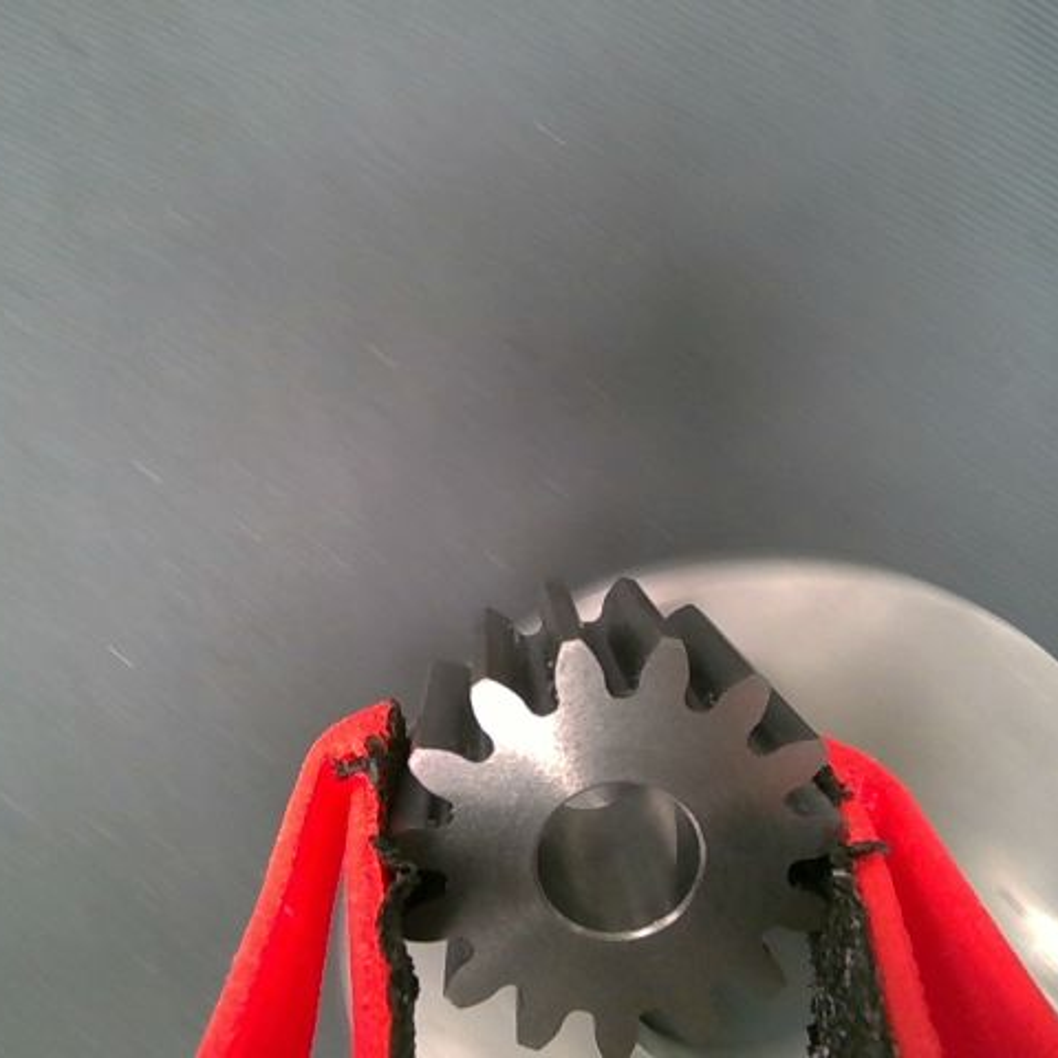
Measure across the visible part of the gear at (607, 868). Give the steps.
Physical size ≈ 3.7 cm
Endpoints: (576, 1007), (665, 619)
Size in the image = √((665 − 576)² + (1007 − 619)²) = 398 px
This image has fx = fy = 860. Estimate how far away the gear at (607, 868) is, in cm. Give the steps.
Depth = focal length × physical size / size in the image = 860 × 3.7 / 398 = 8.0 cm
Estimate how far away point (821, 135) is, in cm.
11.9
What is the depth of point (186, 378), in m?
0.123
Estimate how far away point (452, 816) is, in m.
0.078
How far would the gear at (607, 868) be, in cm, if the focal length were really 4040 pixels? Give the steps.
Depth = focal length × physical size / size in the image = 4040 × 3.7 / 398 = 37.6 cm
